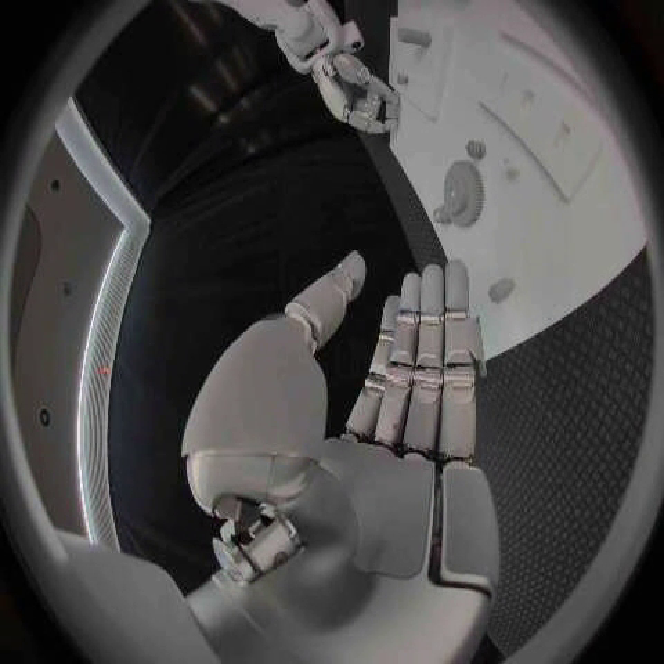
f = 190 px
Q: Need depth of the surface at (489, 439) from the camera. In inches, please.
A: 7.3 in
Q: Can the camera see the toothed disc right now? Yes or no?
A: yes
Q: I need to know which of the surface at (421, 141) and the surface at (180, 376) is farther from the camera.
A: the surface at (180, 376)
